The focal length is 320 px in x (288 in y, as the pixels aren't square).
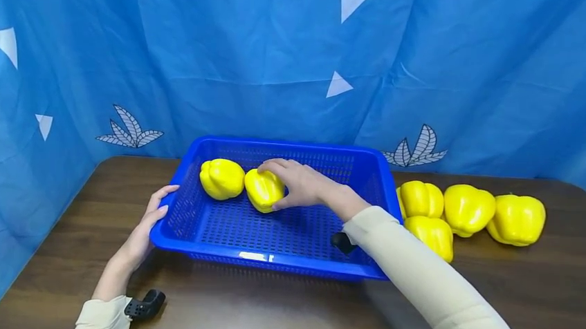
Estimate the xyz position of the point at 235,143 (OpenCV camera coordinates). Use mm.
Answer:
(-116, -46, 632)

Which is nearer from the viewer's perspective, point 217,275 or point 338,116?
point 217,275

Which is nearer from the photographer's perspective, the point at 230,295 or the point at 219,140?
the point at 230,295

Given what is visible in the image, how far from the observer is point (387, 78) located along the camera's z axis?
1.879 feet

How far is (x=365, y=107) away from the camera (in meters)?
0.618

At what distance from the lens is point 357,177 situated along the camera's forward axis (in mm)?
604

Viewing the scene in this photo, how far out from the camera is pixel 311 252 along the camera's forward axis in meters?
0.532

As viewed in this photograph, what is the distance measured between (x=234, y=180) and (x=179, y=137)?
0.660ft

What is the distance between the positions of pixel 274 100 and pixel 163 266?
0.368m

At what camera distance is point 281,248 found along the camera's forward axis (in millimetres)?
533

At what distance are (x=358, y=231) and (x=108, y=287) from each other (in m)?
0.334

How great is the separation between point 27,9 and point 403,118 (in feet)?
2.065

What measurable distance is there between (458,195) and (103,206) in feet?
2.093

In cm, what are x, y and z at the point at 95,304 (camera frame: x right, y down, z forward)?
(-24.7, 19.7, 36.6)

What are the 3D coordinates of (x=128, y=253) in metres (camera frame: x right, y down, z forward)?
(-0.225, 0.136, 0.409)

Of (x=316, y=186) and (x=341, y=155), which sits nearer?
(x=316, y=186)

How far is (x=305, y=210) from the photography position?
59.3cm

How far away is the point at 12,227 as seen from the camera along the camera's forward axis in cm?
42.8

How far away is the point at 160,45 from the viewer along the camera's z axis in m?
0.488

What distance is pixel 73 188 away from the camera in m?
0.561

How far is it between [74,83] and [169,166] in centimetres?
26.0
